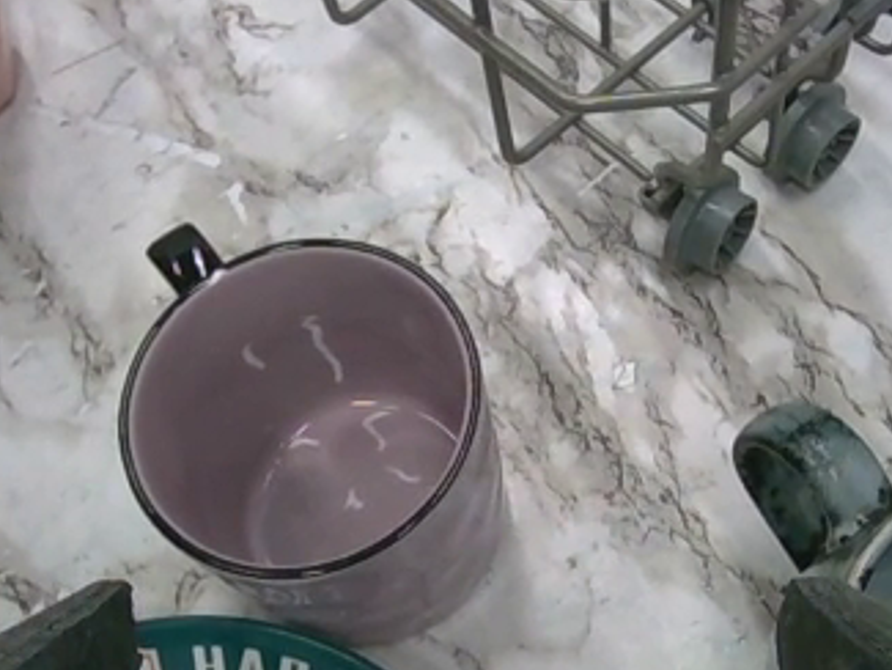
Question: Is the mauve mug seen at [303, 421]'s pixel x-coordinate greater than half the image width?
1) yes
2) no
Answer: 2) no

Question: Relative to the gripper in the camera image, which side does the mauve mug seen at [303, 421] leave unoccupied, right or left?
1) right
2) left
Answer: 1) right

